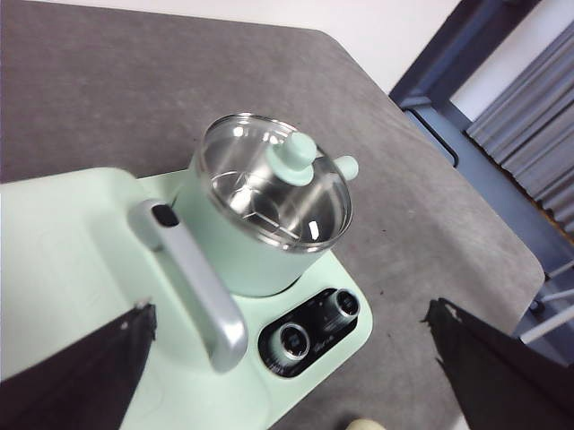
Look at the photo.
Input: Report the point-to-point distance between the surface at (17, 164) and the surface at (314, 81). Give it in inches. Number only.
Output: 23.5
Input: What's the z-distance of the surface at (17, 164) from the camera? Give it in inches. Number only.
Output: 16.2
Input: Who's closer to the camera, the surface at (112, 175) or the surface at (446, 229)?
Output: surface at (112, 175)
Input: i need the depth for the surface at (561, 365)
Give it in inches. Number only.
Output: 3.3
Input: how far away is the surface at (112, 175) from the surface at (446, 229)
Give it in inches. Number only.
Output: 23.6
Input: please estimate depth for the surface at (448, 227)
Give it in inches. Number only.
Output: 30.2
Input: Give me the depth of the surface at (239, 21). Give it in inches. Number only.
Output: 33.8
